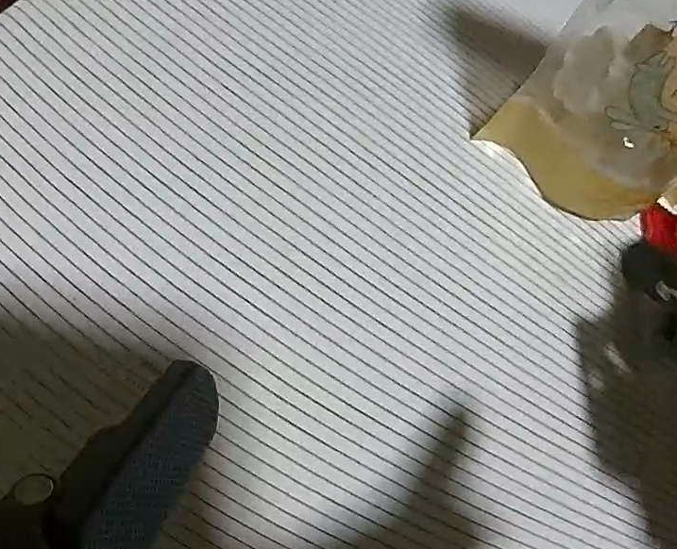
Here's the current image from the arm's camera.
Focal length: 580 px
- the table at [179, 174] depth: 18.2 centimetres
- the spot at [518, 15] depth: 26.5 centimetres
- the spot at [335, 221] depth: 19.5 centimetres
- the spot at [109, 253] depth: 16.7 centimetres
